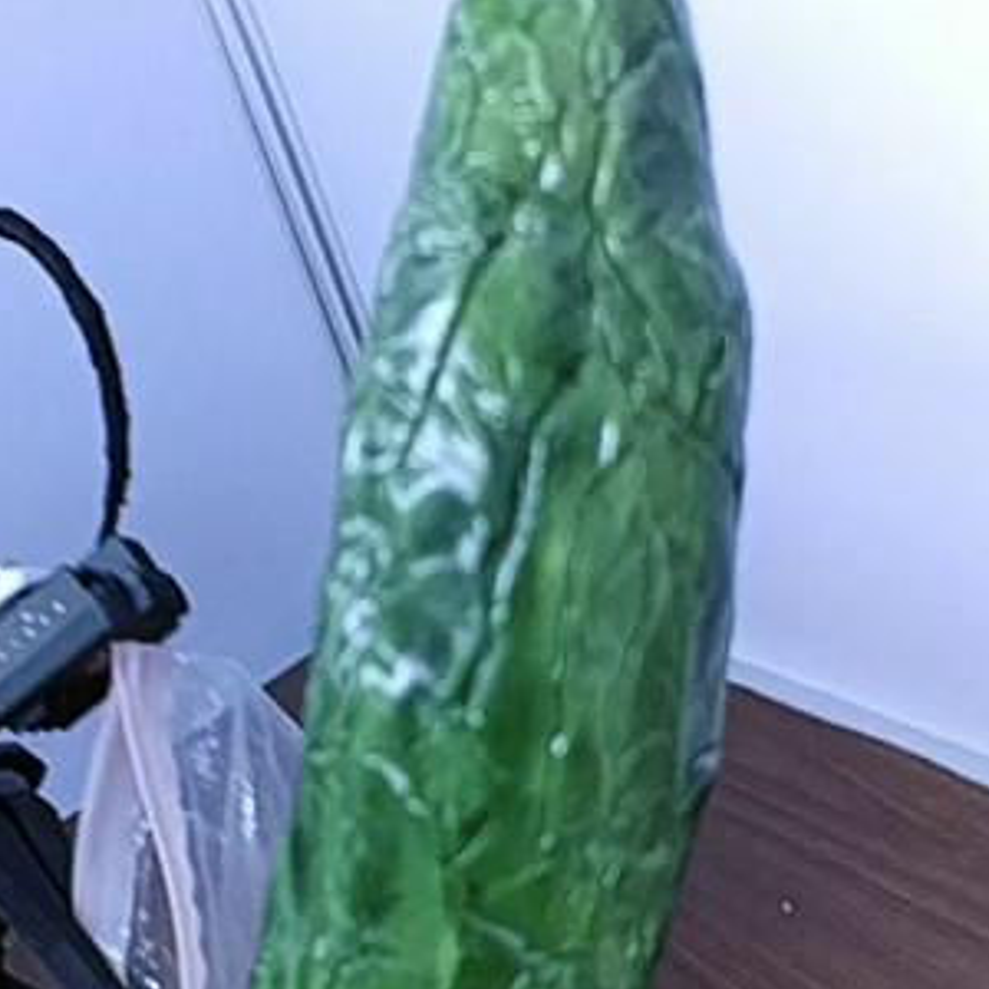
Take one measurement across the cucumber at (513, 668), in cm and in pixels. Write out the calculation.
True size ≈ 2.4 cm
Endpoints: (324, 638), (721, 703)
Size in pixels = sqrt((721 - 324)^2 + (703 - 638)^2) = 402 px
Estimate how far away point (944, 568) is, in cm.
56.3
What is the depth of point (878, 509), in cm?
58.4
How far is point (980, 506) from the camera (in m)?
0.52
